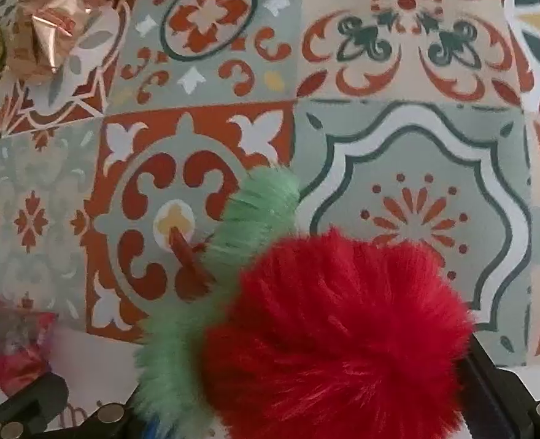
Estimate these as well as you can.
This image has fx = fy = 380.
Input: Can you estimate how far the spot at 404,60 is from the spot at 524,297 in inches?
Output: It comes to 4.1 inches.
Input: the camera and the spot at 404,60 less than 2 inches apart? True or false?
Output: False.
Input: For this image, determine the depth of the spot at 281,409. Measure in inches.
Output: About 3.0 inches.
Input: Could you estimate how far the spot at 205,160 is from the camera in inches?
Output: Around 5.9 inches.
Input: Depth of the spot at 468,67 minus depth of the spot at 145,412 in inches?
Output: Approximately 2.0 inches.
Input: Can you measure the spot at 145,412 to the spot at 468,67 in inches?
Output: Approximately 6.4 inches.
Input: how far the spot at 205,160 from the spot at 204,383
Measure in inches.
Output: approx 3.5 inches
